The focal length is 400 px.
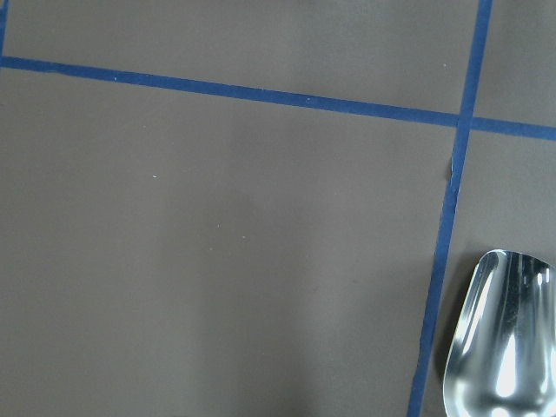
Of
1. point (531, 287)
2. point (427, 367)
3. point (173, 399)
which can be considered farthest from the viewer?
point (173, 399)

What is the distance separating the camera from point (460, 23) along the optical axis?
1.012ft

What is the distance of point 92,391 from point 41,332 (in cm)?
6.8

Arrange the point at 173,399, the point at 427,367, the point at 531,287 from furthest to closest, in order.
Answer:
the point at 173,399 > the point at 427,367 > the point at 531,287

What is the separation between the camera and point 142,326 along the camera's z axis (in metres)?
0.340

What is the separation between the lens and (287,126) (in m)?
0.324

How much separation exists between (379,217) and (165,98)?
0.200m

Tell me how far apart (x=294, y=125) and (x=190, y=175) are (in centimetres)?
9.5

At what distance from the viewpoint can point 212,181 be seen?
331 millimetres

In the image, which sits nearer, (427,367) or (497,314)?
(497,314)

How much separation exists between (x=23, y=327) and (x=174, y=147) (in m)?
0.208

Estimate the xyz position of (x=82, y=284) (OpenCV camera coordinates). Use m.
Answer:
(-0.169, 0.066, 0.345)

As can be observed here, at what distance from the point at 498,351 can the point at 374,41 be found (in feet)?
0.828

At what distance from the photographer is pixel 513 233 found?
1.011ft

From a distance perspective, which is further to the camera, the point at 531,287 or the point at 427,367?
the point at 427,367

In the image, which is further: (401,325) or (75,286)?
(75,286)

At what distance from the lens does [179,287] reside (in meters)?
0.336

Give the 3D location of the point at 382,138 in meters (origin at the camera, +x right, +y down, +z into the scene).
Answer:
(0.082, -0.054, 0.317)

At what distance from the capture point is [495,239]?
0.310 metres

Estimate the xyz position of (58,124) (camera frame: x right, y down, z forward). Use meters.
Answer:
(-0.189, -0.071, 0.344)

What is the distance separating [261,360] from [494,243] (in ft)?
0.679

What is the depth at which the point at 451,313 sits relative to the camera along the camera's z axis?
31.4 cm

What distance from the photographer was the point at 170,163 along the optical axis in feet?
1.098
